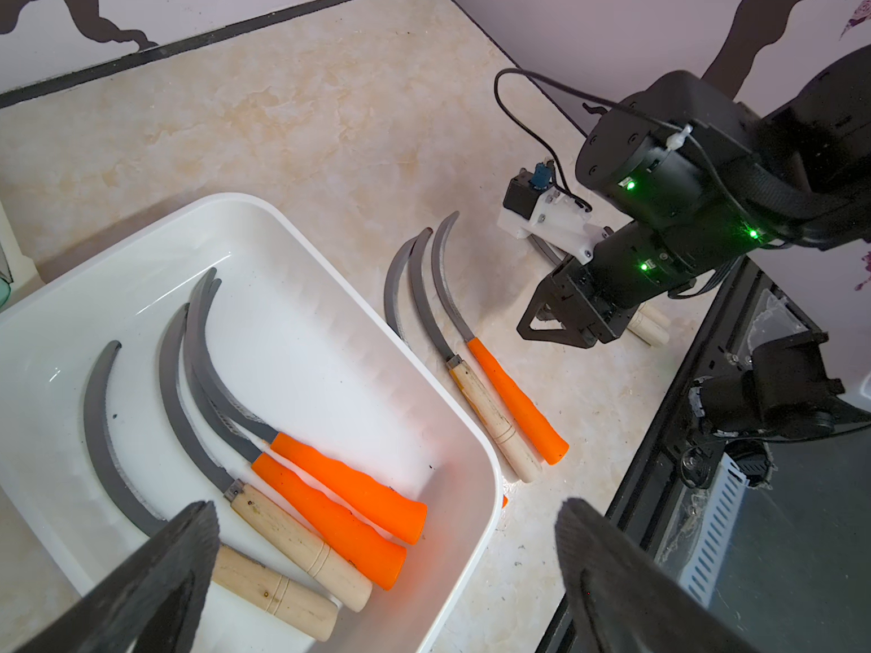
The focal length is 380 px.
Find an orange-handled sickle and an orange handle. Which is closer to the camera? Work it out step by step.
Orange-handled sickle: pixel (550, 444), depth ≈ 38.8 cm
Orange handle: pixel (376, 557), depth ≈ 30.5 cm
Comparison: 30.5 < 38.8
Closer: orange handle
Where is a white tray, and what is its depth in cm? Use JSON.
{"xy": [313, 362], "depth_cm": 37.0}
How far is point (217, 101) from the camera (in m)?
0.454
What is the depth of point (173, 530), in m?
0.083
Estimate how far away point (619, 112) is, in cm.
23.2
